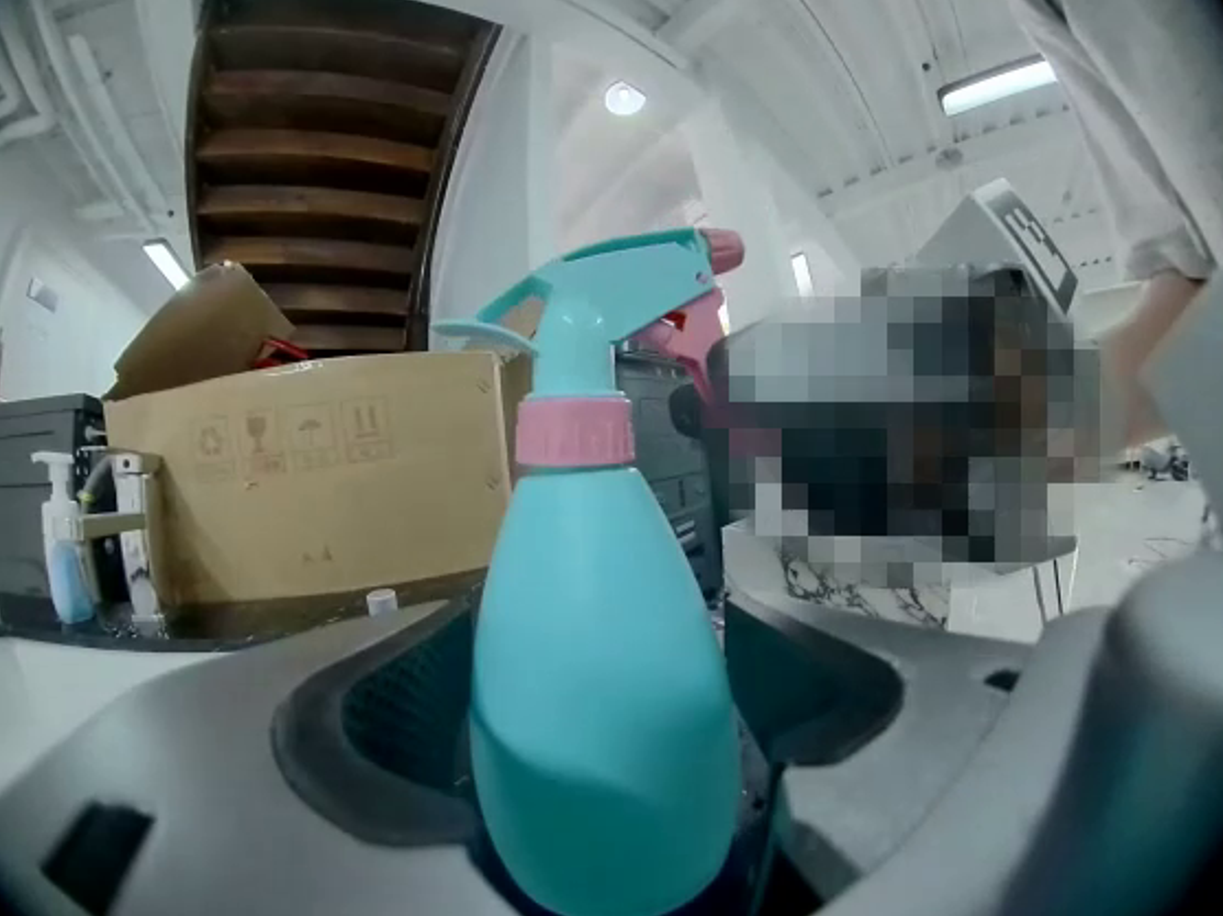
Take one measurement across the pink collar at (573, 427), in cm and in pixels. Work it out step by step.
Real span ≈ 1.6 cm
Endpoints: (573, 397), (575, 467)
Span in pixels = √((575 − 573)² + (467 − 397)²) = 70 px
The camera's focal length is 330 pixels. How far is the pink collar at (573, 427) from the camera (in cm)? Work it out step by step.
Distance from the camera = focal length × real span ÷ span in pixels = 330 × 1.6 ÷ 70 = 7.5 cm
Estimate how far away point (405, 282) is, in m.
1.688
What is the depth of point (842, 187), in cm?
180.0
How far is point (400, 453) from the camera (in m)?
0.348
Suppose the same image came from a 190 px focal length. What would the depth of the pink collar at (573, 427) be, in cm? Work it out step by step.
Distance from the camera = focal length × real span ÷ span in pixels = 190 × 1.6 ÷ 70 = 4.3 cm
